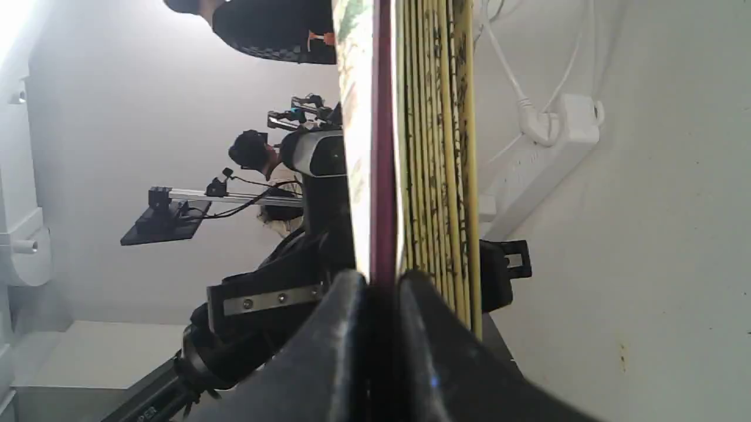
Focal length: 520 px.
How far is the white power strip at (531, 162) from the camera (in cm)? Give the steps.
Real size ≈ 6.2 cm
Edges: (516, 148), (555, 185)
Apparent size = √((555 − 516)² + (185 − 148)²) = 54 px
Distance = focal length × real size ÷ apparent size = 520 × 6.2 ÷ 54 = 59.7 cm
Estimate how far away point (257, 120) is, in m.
3.458
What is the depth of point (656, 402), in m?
0.395
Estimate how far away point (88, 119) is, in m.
3.473
